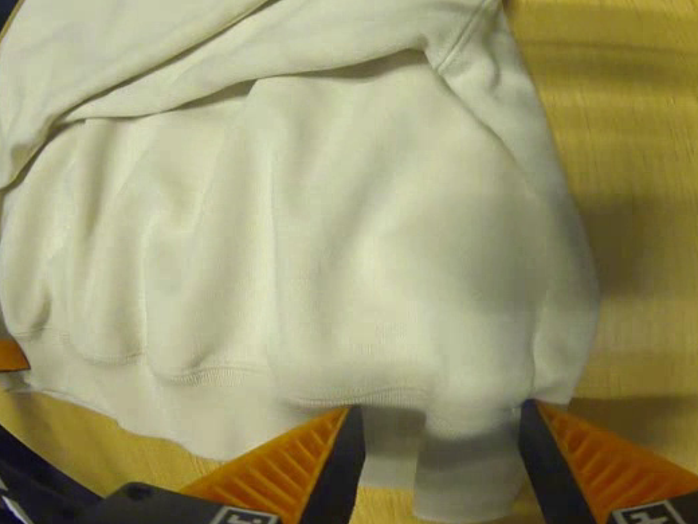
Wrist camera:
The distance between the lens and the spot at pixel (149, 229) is 19.5 centimetres.
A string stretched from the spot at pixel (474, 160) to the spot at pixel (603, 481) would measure 12.3 centimetres.
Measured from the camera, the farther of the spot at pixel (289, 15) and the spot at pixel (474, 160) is the spot at pixel (289, 15).
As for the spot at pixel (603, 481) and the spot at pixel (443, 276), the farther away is the spot at pixel (443, 276).
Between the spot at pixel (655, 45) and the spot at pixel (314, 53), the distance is 14.1 centimetres.
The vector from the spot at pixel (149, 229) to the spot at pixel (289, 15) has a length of 13.1 centimetres.
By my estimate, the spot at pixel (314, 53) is 15.2 centimetres from the camera.
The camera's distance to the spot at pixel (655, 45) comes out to 11.9 centimetres.
